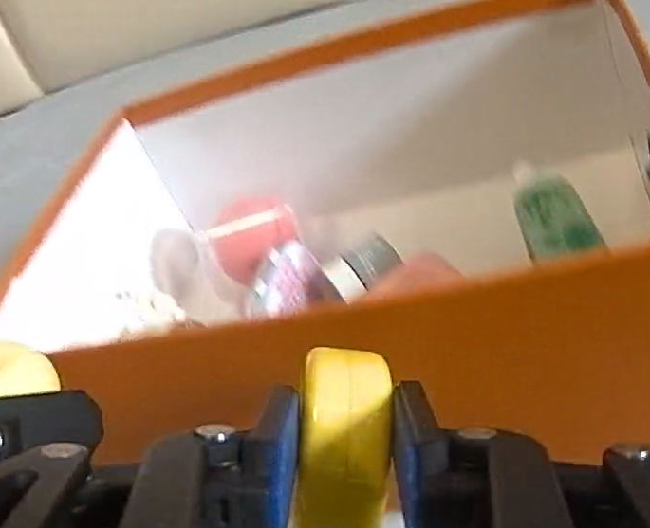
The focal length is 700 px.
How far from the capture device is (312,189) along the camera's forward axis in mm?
456

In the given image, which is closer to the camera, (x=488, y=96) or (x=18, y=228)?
(x=488, y=96)

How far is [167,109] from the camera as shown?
0.433 meters

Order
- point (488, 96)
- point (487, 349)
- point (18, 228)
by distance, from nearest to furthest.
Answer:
point (487, 349) → point (488, 96) → point (18, 228)

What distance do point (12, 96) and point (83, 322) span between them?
76.2 centimetres

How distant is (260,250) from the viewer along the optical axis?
1.330 feet

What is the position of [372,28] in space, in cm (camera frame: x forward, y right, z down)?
(37.7, 2.6, -13.0)

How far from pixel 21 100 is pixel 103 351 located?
0.885 m

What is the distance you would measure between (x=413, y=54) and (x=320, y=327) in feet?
0.780

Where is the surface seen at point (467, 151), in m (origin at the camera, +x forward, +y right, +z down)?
(0.418, 0.085, -0.068)

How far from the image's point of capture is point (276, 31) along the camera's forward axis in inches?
31.32

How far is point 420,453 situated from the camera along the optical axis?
9.9 centimetres

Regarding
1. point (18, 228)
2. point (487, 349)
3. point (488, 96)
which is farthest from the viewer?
point (18, 228)

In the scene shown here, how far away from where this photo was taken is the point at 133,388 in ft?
0.775

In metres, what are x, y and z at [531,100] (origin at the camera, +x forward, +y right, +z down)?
(0.386, 0.118, -0.093)

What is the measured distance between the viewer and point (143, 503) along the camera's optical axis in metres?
0.077

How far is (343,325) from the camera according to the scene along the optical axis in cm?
19.1

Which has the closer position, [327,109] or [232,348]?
[232,348]

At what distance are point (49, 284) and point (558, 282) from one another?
254 mm

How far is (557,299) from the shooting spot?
0.189 meters

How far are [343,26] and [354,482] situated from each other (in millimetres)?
686

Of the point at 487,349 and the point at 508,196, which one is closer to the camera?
the point at 487,349

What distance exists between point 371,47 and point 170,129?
0.142 meters
